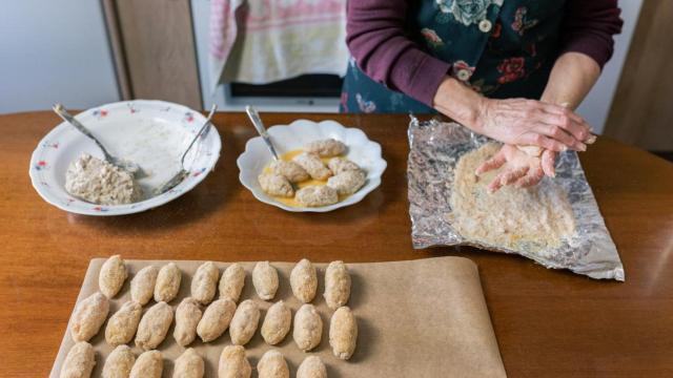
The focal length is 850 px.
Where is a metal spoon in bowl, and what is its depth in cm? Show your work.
Pixel: (182, 158)
Edges: (158, 194), (217, 105)
Size in the image = sqrt((217 - 158)^2 + (194 - 105)^2) = 107 px
True size ≈ 14.7 cm
Distance from the camera = focal length * true size / size in the image = 850 * 14.7 / 107 = 116.8 cm
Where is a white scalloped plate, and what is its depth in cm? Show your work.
Pixel: (130, 142)
Edges: (29, 169), (219, 135)
Size in the image = sqrt((219 - 29)^2 + (169 - 135)^2) = 193 px
True size ≈ 27.6 cm
Distance from the camera = focal length * true size / size in the image = 850 * 27.6 / 193 = 121.6 cm
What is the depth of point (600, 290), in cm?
103.1
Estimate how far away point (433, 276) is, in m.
1.03
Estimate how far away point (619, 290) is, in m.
1.03
